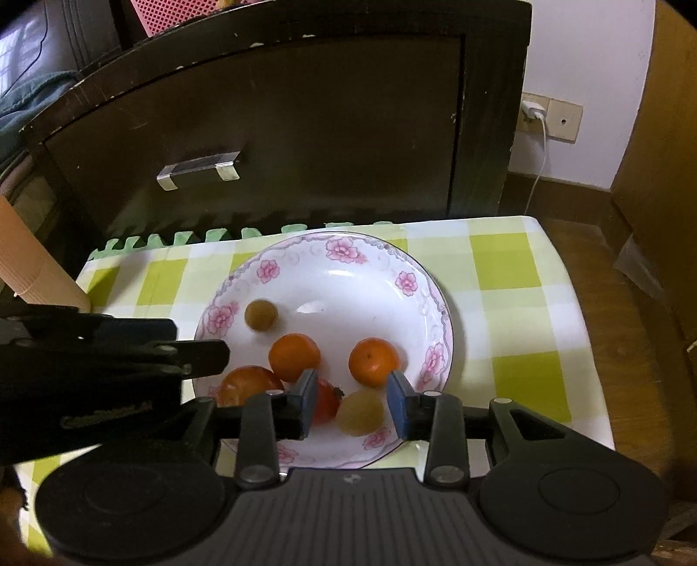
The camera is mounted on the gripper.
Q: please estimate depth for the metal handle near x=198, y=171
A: Around 24.9 centimetres.
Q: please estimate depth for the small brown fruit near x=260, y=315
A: Around 24.5 centimetres.
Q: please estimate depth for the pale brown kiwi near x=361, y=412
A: Around 18.1 centimetres.
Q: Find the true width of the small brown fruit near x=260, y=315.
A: It measures about 2.7 centimetres.
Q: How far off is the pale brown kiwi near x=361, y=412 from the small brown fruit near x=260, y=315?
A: About 11.3 centimetres, straight-line.
